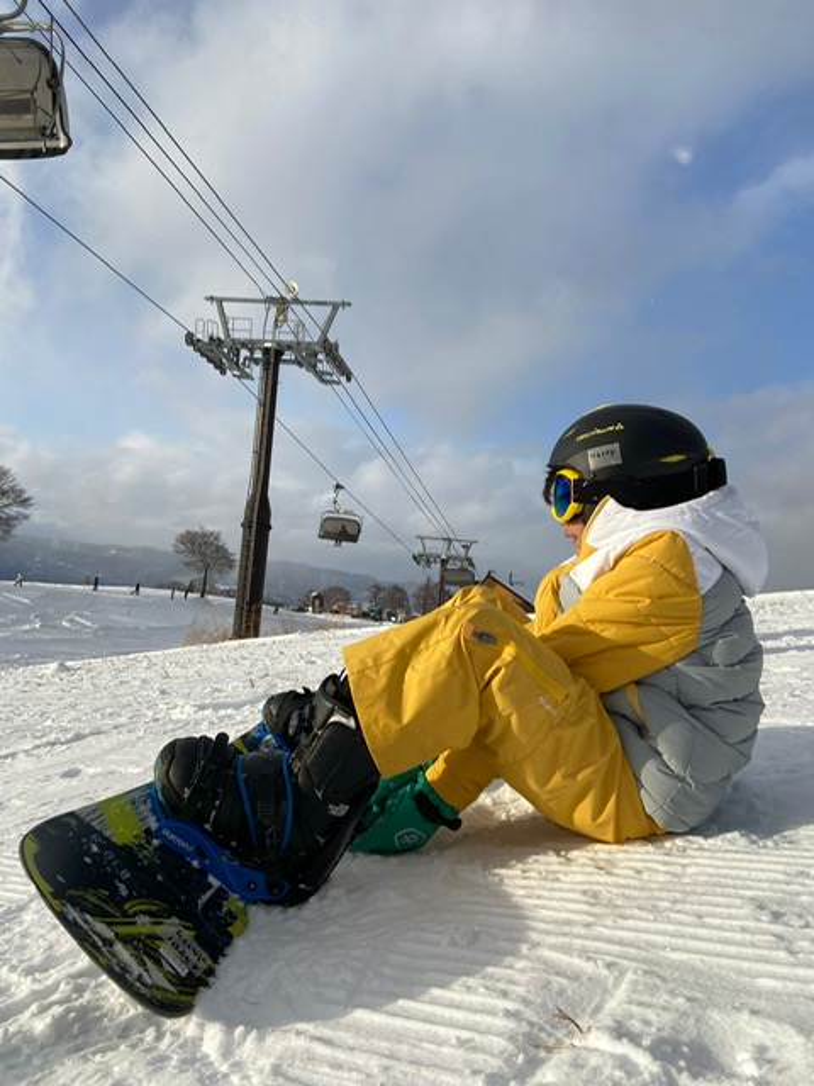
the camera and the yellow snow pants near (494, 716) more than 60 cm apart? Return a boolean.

true

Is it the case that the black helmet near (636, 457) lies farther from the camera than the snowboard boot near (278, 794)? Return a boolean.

true

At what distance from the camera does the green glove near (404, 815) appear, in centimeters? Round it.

141 cm from the camera.

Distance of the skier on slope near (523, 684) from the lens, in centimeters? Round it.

That's 125 cm.

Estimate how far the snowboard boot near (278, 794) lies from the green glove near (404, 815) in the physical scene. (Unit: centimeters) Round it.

Just about 25 cm.

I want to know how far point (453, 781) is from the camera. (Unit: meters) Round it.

1.42 m or so.

